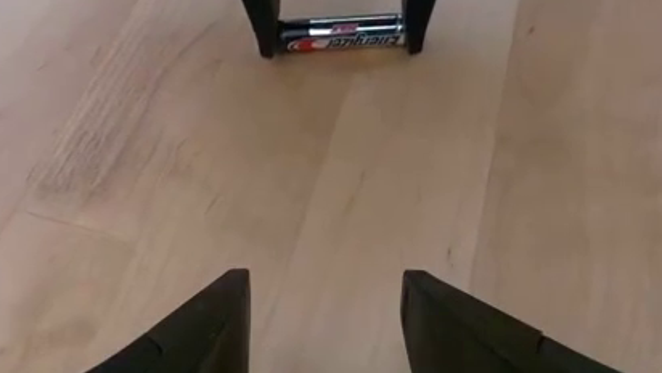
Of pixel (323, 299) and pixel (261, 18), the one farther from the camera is pixel (261, 18).
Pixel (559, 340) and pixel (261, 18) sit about 123 millimeters from each other.
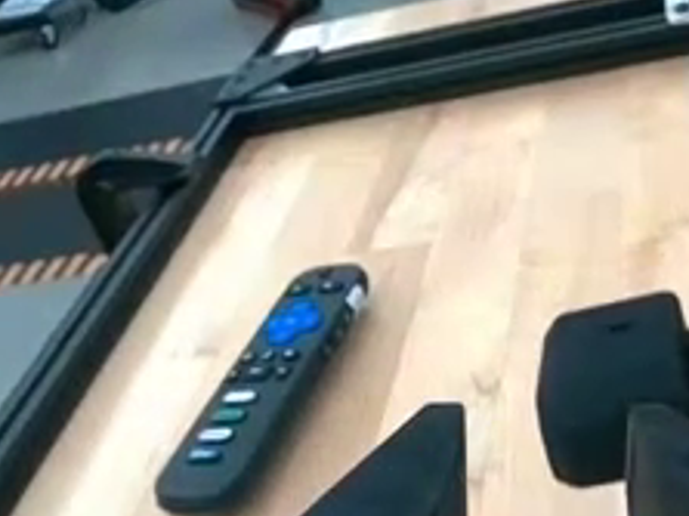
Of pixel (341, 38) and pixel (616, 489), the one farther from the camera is pixel (341, 38).
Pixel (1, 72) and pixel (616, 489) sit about 3998 millimeters from each other.
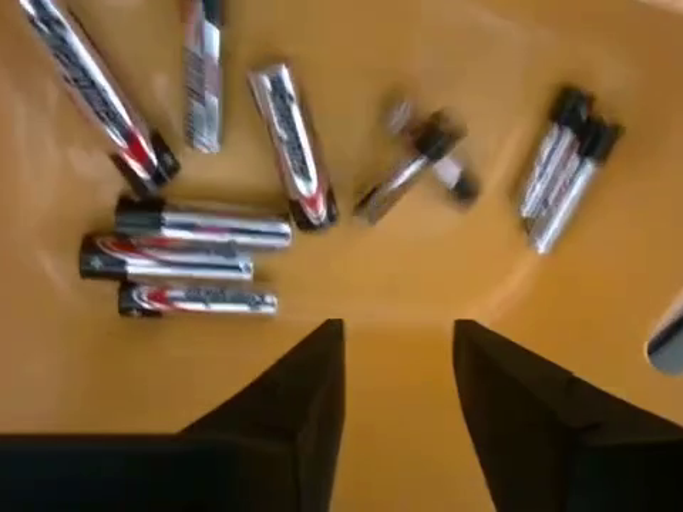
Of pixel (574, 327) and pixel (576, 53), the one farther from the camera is pixel (574, 327).
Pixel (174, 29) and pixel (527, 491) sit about 123 millimeters from each other.
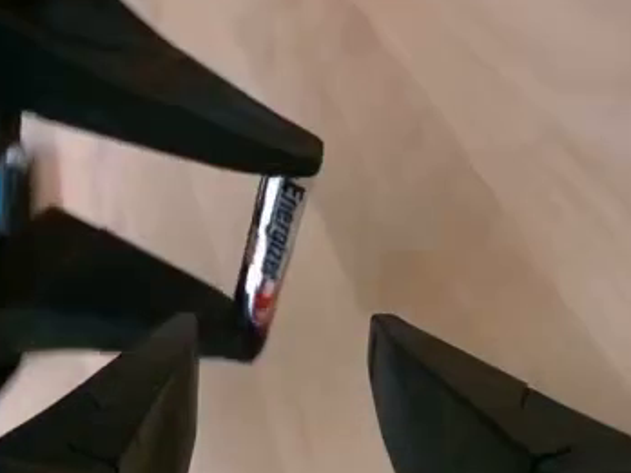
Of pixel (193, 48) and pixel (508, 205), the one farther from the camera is pixel (193, 48).
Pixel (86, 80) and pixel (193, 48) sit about 171 millimeters from each other.
